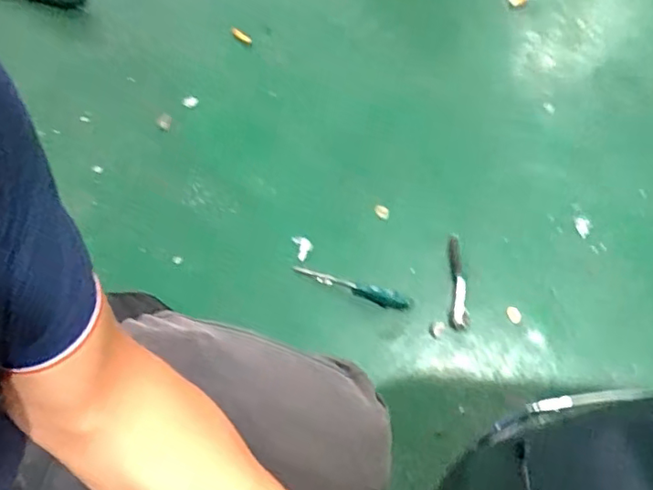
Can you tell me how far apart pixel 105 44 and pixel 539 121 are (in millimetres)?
748

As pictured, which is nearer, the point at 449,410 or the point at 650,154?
the point at 449,410

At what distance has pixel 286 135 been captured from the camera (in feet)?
3.115

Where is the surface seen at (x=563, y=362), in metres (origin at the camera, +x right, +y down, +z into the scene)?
(0.358, 0.177, 0.877)

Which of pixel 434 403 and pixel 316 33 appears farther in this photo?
pixel 316 33

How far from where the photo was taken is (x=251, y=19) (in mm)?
1005

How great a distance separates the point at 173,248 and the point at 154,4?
0.469 m

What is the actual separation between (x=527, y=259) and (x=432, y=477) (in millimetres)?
358

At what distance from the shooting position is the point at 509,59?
1.041 metres

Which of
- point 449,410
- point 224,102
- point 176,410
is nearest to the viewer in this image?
point 176,410

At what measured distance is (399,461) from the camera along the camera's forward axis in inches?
32.79

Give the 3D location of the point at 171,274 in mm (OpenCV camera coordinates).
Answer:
(-236, 45, 886)

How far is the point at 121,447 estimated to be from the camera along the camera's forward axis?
1.307 feet

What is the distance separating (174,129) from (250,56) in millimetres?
188

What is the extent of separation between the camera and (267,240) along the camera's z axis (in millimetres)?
891

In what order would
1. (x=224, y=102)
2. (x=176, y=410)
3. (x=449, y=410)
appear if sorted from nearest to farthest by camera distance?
(x=176, y=410) → (x=449, y=410) → (x=224, y=102)

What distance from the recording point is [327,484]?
1.661 ft

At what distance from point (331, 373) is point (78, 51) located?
0.724 m

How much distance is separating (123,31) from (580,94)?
790mm

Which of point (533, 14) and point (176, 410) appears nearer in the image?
point (176, 410)

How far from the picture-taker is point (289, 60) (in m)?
0.989

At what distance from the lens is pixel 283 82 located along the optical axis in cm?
98.2

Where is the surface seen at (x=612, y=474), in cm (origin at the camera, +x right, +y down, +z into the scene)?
(25.3, 20.2, 51.5)
